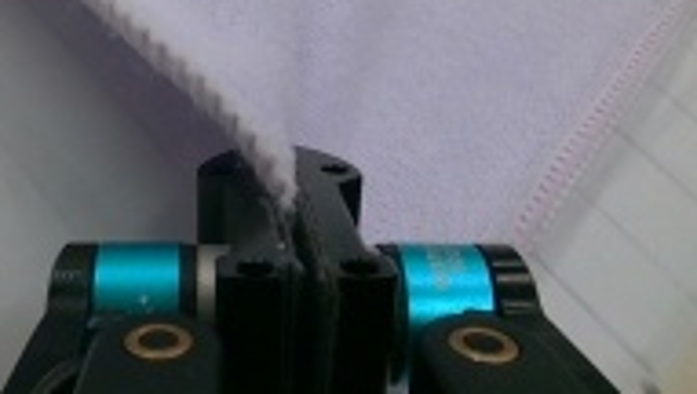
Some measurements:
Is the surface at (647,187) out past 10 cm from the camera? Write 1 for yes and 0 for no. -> 1
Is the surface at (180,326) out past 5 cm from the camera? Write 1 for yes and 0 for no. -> 1
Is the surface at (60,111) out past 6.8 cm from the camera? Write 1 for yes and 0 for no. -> 1
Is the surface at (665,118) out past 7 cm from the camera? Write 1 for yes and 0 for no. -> 1
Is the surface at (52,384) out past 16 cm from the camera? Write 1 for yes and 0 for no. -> 0
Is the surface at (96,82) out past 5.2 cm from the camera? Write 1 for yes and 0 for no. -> 1
